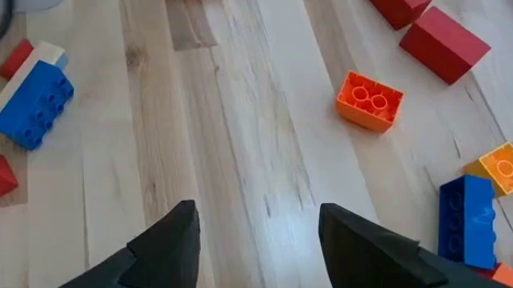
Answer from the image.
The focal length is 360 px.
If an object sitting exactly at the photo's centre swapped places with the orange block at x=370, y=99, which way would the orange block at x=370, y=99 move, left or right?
left
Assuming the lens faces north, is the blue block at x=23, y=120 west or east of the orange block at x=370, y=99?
west
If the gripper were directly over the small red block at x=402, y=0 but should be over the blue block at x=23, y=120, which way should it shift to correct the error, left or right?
left
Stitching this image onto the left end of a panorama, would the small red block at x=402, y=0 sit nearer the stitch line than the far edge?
yes
